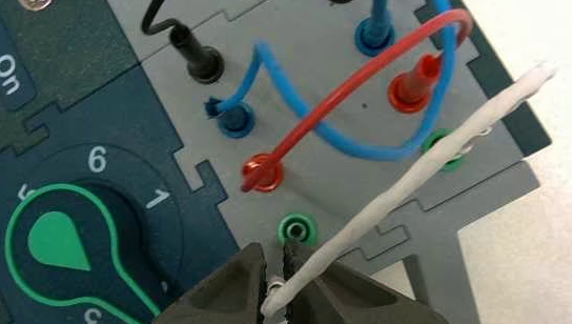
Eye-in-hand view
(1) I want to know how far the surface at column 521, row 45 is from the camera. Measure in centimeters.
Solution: About 24.6 centimeters
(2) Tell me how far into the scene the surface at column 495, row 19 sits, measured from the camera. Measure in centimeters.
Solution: About 24.8 centimeters
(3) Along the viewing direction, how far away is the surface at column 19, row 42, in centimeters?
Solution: About 17.4 centimeters
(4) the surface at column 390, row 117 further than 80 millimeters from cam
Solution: Yes
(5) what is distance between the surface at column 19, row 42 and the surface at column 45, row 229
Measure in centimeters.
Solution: About 8.2 centimeters
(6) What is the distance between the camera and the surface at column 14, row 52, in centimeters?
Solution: About 17.4 centimeters
